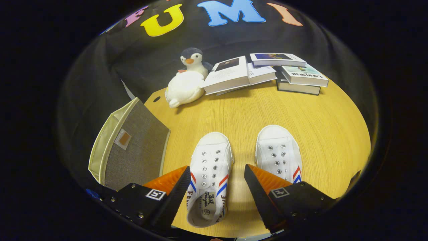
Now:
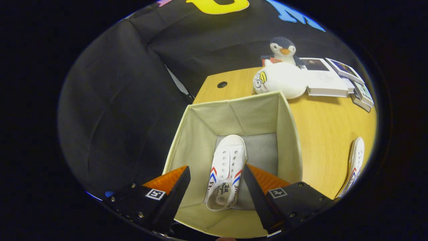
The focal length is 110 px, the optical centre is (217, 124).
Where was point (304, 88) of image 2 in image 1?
[197, 90]
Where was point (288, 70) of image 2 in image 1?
[183, 78]
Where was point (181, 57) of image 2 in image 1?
[134, 77]
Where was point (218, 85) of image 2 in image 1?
[154, 100]
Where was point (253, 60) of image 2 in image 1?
hidden
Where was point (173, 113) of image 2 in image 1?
hidden
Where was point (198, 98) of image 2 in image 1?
hidden
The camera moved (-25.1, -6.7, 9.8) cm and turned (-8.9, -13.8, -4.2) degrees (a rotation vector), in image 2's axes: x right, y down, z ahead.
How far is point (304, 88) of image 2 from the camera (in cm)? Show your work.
Same point in image 1: (197, 90)
Lens distortion: too large to triangulate
Estimated depth ≈ 25.5 cm
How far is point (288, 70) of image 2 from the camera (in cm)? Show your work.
Same point in image 1: (183, 78)
Lens distortion: too large to triangulate
Estimated depth ≈ 25.6 cm
